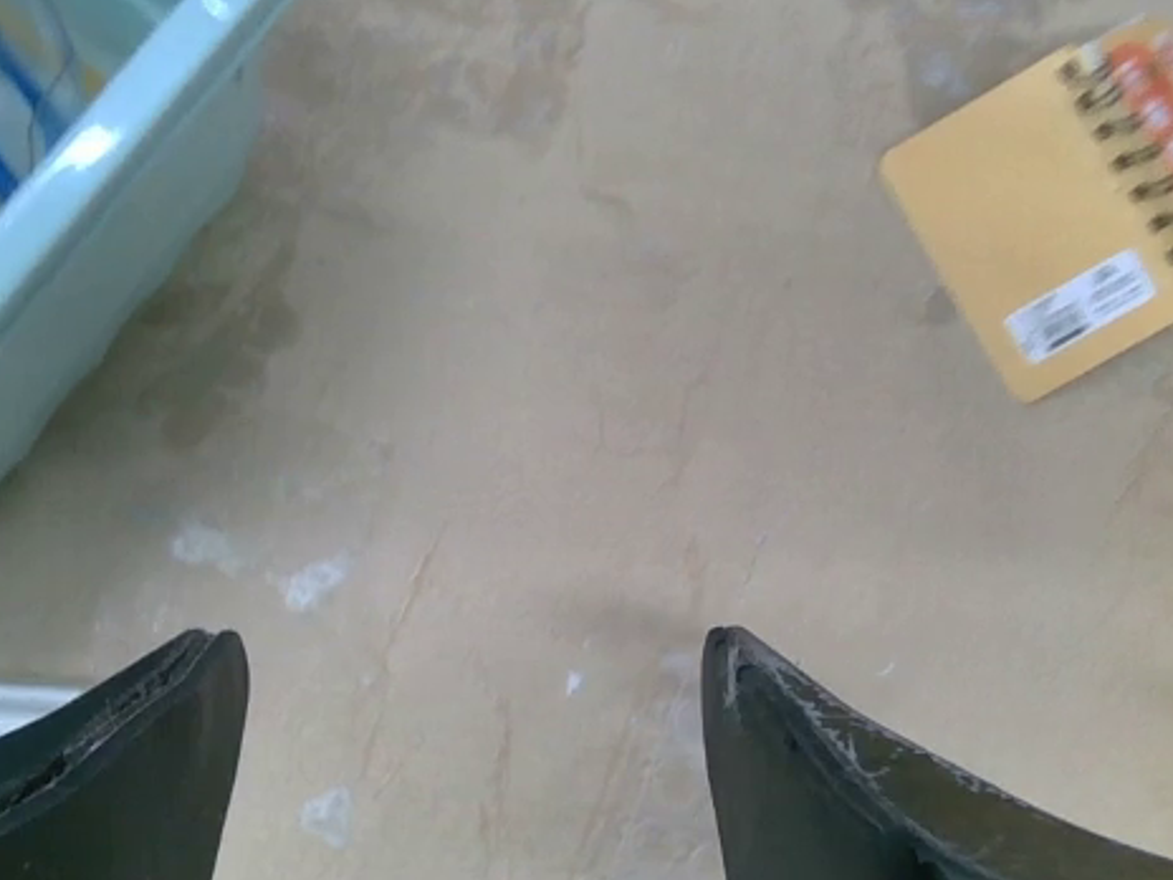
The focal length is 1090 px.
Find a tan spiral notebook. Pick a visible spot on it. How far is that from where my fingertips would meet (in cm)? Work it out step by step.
Where the fingertips would meet: pixel (469, 655), depth ≈ 14.8 cm
Tan spiral notebook: pixel (1088, 195), depth ≈ 38.3 cm
Ahead = object depth − fingertip depth = 38.3 − 14.8 = 23.5 cm
Right of the fingertips ≈ 20.7 cm
Down from the fingertips ≈ -12.2 cm
Distance = √(ahead² + right² + down²) = √(23.5² + 20.7² + (-12.2)²) = 33.6 cm
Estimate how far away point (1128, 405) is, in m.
0.40
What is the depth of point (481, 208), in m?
0.36
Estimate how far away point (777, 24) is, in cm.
39.8
